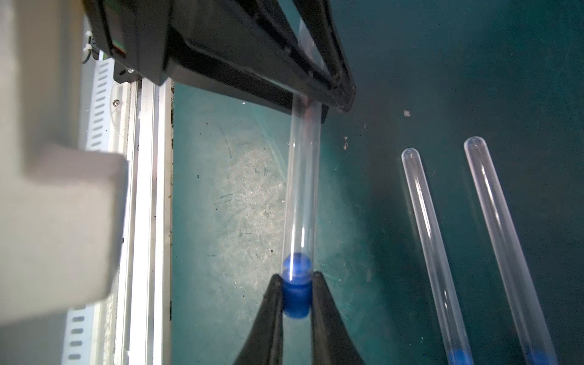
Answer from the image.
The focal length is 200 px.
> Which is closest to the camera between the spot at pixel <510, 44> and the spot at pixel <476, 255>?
The spot at pixel <476, 255>
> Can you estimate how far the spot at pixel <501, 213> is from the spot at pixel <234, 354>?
24.7 cm
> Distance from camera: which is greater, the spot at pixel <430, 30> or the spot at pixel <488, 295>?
The spot at pixel <430, 30>
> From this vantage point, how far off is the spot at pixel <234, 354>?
18.3 cm
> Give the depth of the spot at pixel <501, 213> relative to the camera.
15.8 cm
